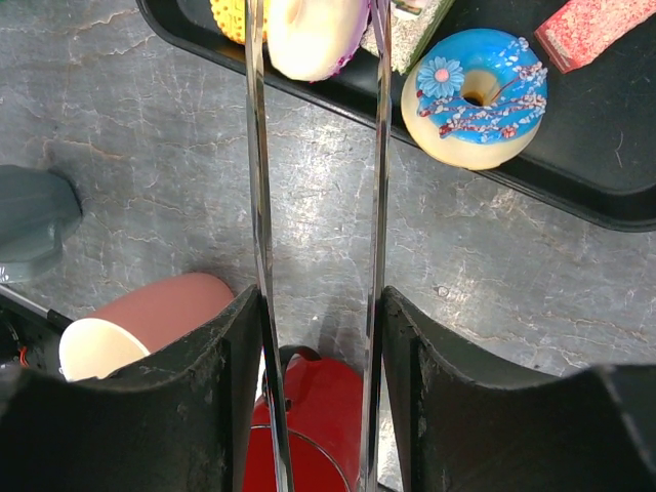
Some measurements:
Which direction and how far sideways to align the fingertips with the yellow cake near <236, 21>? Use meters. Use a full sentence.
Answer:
The left/right gap between the gripper fingers and the yellow cake near <236, 21> measures 0.050 m to the left.
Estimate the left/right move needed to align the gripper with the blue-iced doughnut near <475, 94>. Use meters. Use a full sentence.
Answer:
The left/right gap between the gripper fingers and the blue-iced doughnut near <475, 94> measures 0.080 m to the right.
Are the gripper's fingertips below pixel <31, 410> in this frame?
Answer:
No.
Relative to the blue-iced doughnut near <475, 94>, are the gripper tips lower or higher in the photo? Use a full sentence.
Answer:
The gripper tips are lower in the photo.
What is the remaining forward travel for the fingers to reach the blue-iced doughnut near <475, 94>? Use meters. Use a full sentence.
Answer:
The remaining forward travel before the fingers are even with the blue-iced doughnut near <475, 94> is 0.109 m.
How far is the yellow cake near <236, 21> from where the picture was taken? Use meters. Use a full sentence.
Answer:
The depth of the yellow cake near <236, 21> is 0.242 m.
